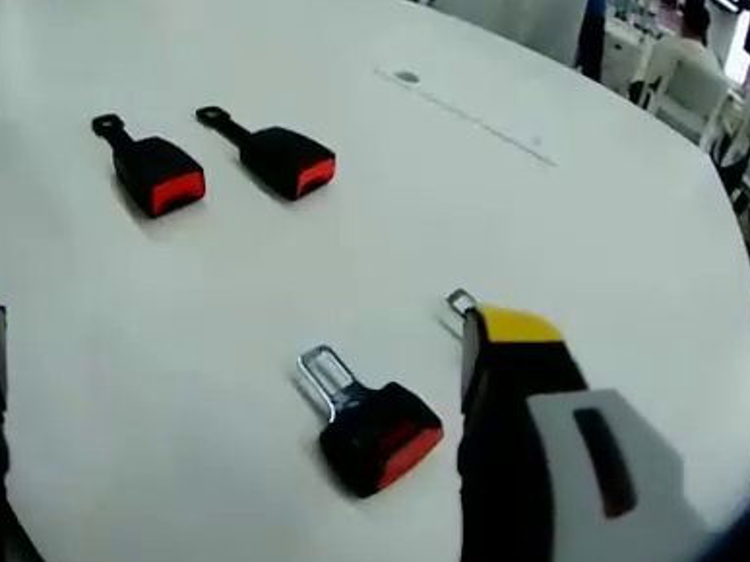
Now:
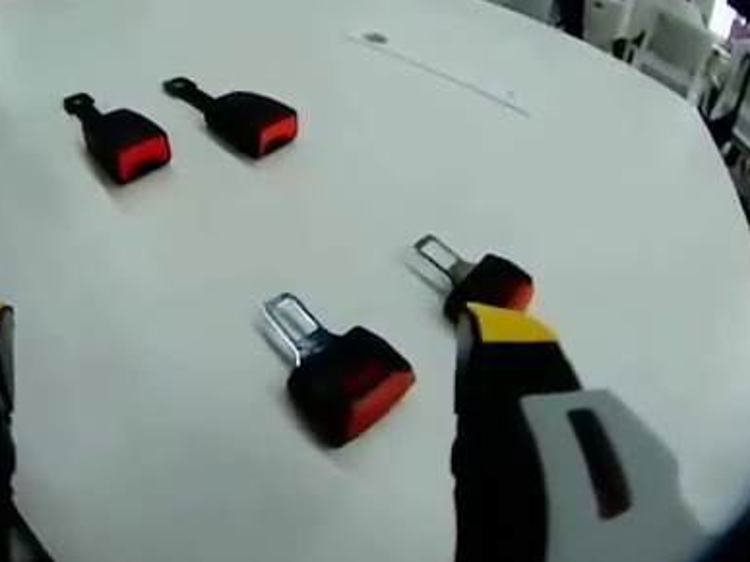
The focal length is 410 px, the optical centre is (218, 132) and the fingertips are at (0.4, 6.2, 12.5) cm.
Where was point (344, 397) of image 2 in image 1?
[375, 452]
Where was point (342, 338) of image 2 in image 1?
[376, 392]
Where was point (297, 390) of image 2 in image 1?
[329, 444]
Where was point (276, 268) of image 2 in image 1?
[309, 314]
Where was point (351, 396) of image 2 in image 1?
[382, 451]
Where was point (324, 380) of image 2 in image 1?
[357, 436]
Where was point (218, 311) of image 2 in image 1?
[250, 357]
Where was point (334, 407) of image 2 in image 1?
[364, 461]
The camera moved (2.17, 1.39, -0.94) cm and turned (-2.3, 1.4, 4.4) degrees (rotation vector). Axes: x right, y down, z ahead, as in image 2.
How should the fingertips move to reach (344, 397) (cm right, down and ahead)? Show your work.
In image 1: (375, 452)
Lens distortion: too large to triangulate
Depth: about 14.0 cm
Right of the camera: about 5.3 cm
Down from the camera: about 11.2 cm
From the fingertips = (right, down, depth) - fingertips = (5.3, 11.2, 14.0) - (0.4, 6.2, 12.5) = (4.9, 5.0, 1.5) cm
Is that point where the fingertips would close? no
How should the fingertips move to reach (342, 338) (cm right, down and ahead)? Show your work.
In image 1: (376, 392)
Lens distortion: too large to triangulate
Depth: about 17.1 cm
Right of the camera: about 5.9 cm
Down from the camera: about 9.8 cm
From the fingertips = (right, down, depth) - fingertips = (5.9, 9.8, 17.1) - (0.4, 6.2, 12.5) = (5.5, 3.6, 4.6) cm
Is that point where the fingertips would close? no
